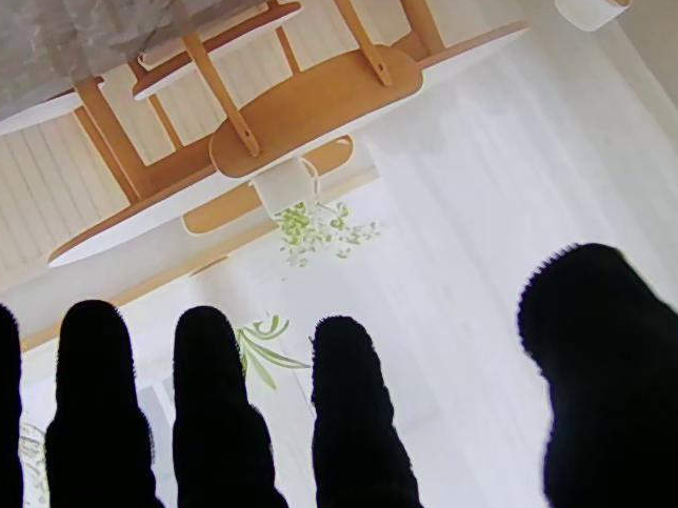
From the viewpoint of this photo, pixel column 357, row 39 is 462 millimeters away.
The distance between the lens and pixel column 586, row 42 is 473 millimeters.
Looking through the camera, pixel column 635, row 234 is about 458 millimeters away.
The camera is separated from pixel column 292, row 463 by 427 millimeters.
